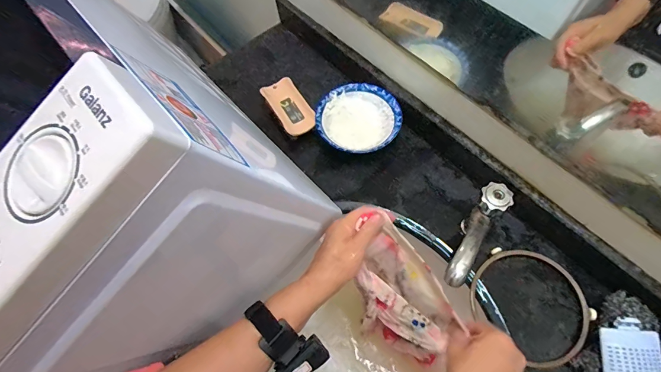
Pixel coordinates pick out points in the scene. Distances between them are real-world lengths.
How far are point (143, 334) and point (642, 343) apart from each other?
22.35 inches

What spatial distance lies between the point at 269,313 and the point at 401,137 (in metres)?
0.36

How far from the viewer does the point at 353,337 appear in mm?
578

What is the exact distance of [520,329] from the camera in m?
0.48

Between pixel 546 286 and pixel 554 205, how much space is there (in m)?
0.11

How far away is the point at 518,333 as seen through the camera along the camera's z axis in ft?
1.56

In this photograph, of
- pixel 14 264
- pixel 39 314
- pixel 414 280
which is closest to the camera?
pixel 14 264

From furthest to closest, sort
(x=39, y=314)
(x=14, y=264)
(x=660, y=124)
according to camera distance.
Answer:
(x=660, y=124) > (x=39, y=314) > (x=14, y=264)

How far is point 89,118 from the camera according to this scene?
204 mm

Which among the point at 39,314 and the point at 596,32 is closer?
the point at 39,314

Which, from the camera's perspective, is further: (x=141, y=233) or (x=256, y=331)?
(x=256, y=331)

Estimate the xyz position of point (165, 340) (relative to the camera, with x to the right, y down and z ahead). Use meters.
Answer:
(-0.169, 0.158, 0.372)

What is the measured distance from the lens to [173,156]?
8.25 inches

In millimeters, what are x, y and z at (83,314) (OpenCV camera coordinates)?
(-168, 87, 249)

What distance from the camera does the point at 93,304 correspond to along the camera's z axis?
0.818 ft

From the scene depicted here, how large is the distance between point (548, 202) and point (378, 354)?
0.34m

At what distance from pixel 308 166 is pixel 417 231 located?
0.22 m

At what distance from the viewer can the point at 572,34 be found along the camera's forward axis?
55.4 cm

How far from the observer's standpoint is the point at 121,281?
25.2 cm

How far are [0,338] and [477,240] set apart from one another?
1.462 feet

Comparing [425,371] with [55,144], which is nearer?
[55,144]

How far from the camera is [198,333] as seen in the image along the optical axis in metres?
0.40

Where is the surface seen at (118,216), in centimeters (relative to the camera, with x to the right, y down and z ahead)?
(-12.3, 1.8, 21.3)
